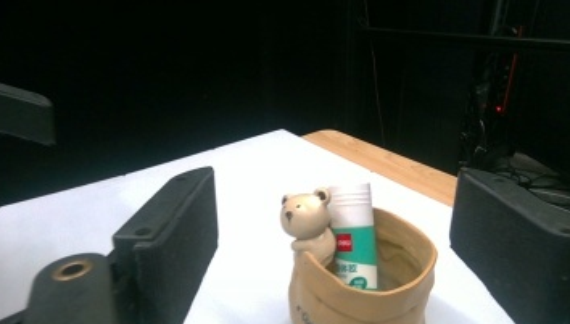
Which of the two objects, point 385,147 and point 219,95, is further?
point 385,147

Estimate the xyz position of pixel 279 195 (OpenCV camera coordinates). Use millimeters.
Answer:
(-6, 38, 397)

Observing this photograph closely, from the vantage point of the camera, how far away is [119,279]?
66 mm

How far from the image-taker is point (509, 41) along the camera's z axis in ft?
2.992

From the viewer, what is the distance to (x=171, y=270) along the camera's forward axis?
0.069 m

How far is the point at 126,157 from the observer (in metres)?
1.079

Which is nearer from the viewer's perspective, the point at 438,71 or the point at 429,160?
the point at 438,71

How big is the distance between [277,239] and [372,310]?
16.9cm

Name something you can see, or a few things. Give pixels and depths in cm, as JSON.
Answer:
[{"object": "bear", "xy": [306, 223], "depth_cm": 18.2}, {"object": "glue stick", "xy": [353, 237], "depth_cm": 19.8}]

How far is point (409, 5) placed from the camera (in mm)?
1250

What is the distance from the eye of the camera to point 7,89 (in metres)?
0.190

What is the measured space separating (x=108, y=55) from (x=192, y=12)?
278 millimetres

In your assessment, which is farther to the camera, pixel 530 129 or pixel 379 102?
pixel 530 129

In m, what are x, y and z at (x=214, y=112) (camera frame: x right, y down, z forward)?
(-0.238, -0.171, 1.208)

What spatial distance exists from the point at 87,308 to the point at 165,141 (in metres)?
1.145

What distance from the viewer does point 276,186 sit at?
41.5 centimetres

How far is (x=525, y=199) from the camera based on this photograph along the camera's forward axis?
0.257 ft

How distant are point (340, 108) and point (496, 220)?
55.23 inches
